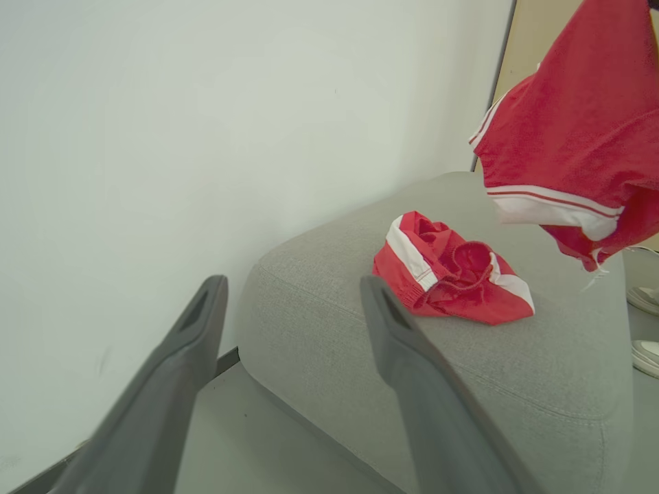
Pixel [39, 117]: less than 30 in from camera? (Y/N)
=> Y.
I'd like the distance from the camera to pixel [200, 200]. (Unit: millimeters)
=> 556 mm.
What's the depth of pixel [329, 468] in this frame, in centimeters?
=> 60.0 cm.
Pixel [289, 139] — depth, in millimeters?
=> 673 mm.
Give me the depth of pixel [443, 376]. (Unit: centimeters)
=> 7.1 cm.
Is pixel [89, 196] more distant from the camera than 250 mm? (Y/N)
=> Y.
